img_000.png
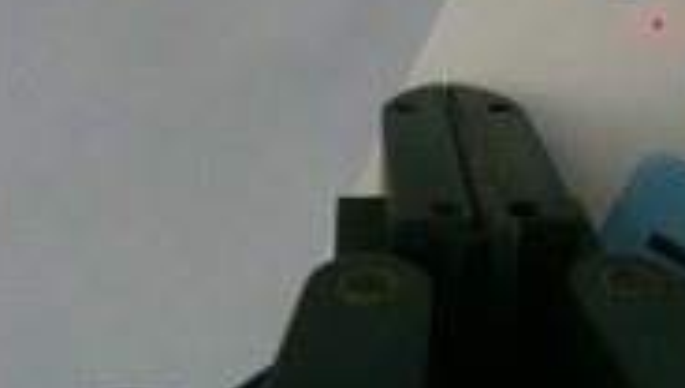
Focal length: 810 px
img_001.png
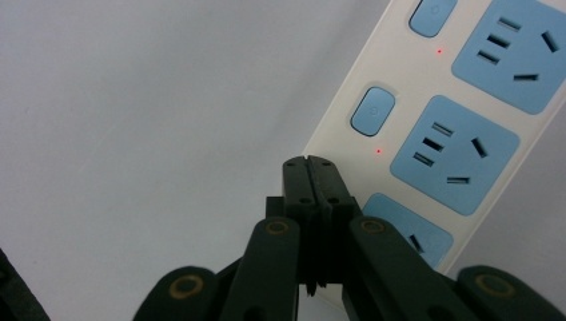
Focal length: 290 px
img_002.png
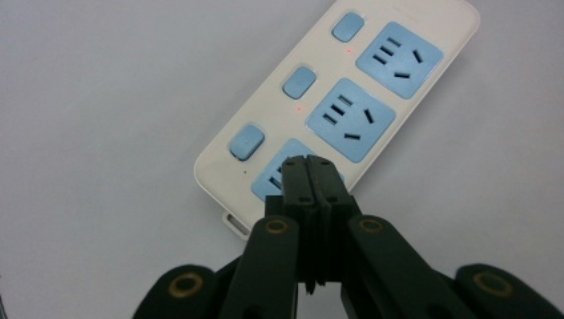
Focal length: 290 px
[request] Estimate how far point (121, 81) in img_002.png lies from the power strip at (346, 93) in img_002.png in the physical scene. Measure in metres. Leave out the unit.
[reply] 0.152
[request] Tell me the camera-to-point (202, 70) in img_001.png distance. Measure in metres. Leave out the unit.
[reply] 0.153
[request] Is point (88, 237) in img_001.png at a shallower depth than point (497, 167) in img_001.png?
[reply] No.
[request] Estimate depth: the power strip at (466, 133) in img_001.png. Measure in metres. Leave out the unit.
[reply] 0.106
